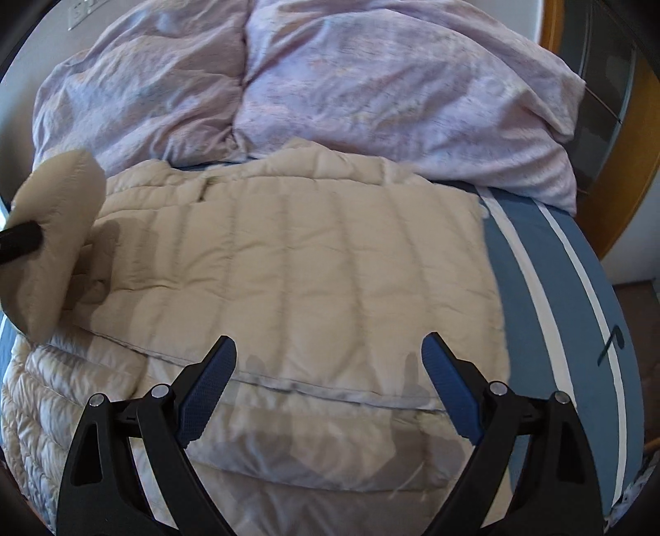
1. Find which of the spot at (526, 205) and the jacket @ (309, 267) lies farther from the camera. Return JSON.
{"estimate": "spot at (526, 205)"}
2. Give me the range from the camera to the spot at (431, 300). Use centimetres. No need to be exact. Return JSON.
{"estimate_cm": 15}
